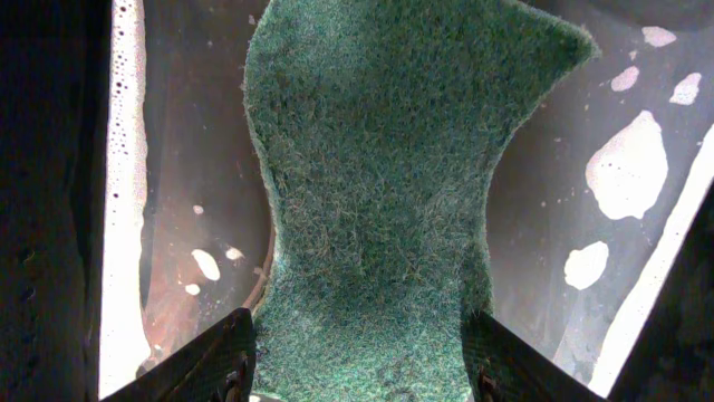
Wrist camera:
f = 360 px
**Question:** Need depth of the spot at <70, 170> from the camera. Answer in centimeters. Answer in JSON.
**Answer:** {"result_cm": 9.6}

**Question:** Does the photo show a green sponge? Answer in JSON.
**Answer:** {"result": true}

